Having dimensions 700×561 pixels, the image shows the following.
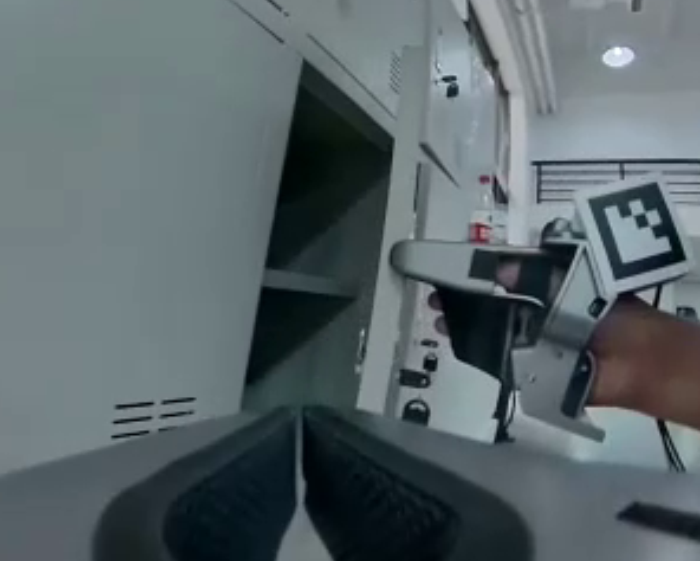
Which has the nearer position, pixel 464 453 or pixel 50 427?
pixel 464 453

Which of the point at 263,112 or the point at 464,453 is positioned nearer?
the point at 464,453

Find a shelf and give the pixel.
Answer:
(315, 287)

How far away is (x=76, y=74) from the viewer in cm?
14.8

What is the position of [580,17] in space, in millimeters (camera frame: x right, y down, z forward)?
(3639, -3750, 4135)

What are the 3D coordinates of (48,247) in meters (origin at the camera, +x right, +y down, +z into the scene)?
(-0.165, -0.014, 0.155)

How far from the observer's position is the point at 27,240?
0.473 ft

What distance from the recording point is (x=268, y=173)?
0.292 metres

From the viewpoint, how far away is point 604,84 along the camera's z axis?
202.86 inches

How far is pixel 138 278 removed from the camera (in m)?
0.206

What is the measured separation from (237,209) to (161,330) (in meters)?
0.110

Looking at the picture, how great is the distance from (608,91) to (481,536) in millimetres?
7857

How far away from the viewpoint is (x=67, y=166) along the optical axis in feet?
0.512

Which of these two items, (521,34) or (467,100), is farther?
(521,34)

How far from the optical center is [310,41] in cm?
31.6

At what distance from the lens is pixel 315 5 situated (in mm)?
315

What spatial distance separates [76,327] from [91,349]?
0.056 feet

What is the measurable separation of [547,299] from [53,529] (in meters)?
0.253
